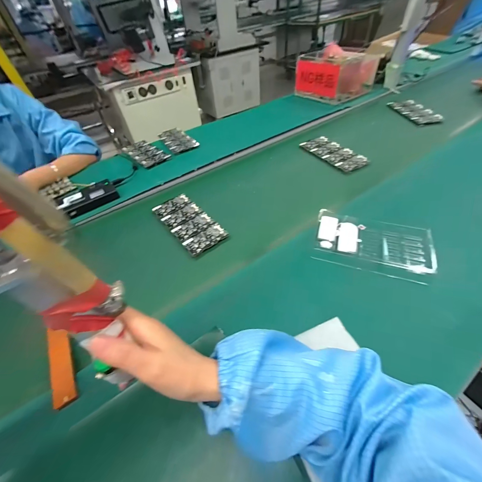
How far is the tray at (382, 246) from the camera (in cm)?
48.3
